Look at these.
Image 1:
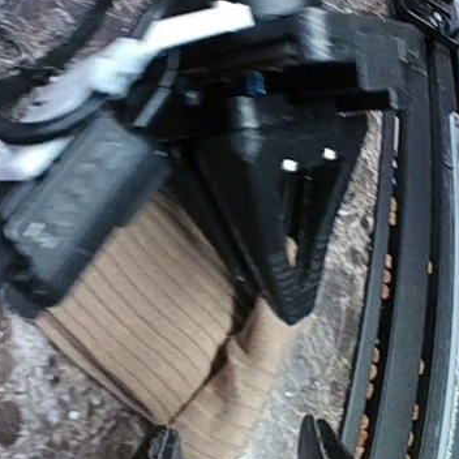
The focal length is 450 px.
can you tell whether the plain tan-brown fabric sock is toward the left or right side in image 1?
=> left
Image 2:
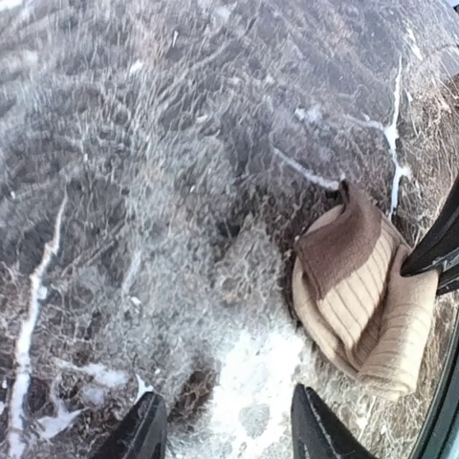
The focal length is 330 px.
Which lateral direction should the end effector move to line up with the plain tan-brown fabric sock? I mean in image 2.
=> right
